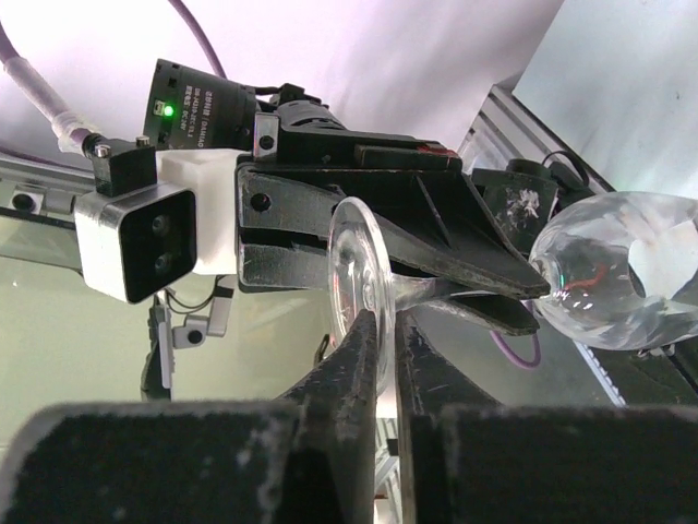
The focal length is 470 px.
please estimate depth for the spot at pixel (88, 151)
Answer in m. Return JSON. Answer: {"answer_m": 0.19}
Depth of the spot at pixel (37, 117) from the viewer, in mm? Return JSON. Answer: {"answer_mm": 622}
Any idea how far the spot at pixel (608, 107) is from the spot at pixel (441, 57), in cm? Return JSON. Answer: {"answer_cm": 25}
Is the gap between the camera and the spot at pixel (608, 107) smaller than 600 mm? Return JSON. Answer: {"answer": true}
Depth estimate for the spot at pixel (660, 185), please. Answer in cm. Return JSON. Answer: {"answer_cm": 40}
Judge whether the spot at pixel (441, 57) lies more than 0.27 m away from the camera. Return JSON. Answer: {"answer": true}
